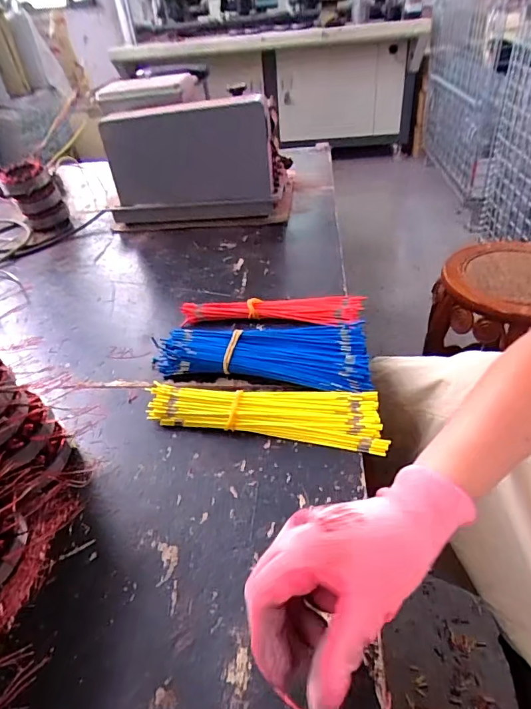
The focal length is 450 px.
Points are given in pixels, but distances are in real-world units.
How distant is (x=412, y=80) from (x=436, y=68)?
0.848ft

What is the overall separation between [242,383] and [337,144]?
94.11 inches

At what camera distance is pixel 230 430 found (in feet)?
1.51

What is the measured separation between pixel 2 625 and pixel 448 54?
8.489 ft

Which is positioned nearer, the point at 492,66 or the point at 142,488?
the point at 142,488

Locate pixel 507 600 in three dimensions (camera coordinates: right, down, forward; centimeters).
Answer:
(24.1, 24.4, 44.5)

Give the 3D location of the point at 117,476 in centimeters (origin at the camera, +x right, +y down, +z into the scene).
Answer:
(-14.4, 11.8, 43.5)

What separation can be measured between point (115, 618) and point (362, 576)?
202 millimetres

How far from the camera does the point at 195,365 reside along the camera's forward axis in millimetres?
517

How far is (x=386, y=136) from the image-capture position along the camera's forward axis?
2531 mm

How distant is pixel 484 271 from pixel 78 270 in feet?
2.72

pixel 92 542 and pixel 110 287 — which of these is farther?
pixel 110 287

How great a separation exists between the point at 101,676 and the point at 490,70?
80.37 inches

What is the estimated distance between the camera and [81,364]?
22.09 inches

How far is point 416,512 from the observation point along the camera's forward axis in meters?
0.27

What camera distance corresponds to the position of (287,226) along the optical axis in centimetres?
82.0

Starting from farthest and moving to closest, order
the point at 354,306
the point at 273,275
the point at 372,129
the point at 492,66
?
1. the point at 372,129
2. the point at 492,66
3. the point at 273,275
4. the point at 354,306

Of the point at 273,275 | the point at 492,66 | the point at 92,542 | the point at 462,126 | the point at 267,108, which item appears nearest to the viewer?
the point at 92,542

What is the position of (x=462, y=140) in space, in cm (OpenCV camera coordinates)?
(82.4, -89.1, 186.8)

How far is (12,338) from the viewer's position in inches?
24.91

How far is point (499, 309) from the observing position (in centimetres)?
89.0

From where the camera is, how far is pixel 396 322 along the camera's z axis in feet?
5.20

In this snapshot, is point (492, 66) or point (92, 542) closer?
point (92, 542)
